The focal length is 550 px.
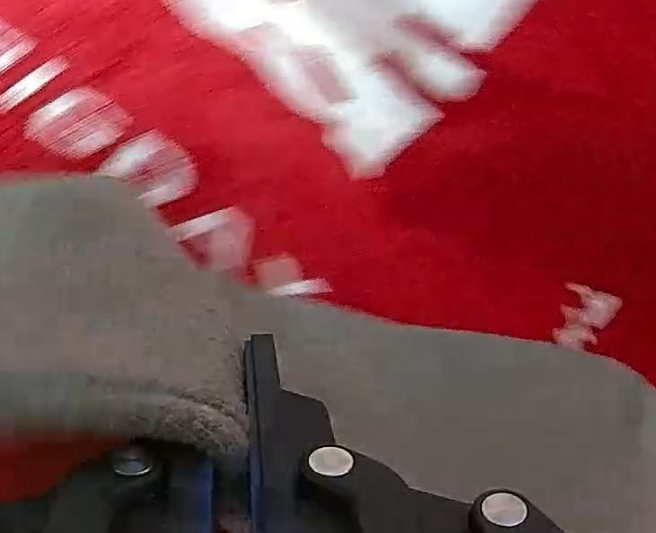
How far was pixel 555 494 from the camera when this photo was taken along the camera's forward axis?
8.17 inches

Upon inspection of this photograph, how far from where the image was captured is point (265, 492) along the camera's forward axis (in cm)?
8.7

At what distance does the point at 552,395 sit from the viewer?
240 millimetres

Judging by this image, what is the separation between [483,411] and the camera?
0.708 feet

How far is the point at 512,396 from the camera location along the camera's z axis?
0.228 m

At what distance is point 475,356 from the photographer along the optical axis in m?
0.226

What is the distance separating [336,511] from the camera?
8.4 cm

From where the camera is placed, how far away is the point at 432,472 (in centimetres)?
18.4
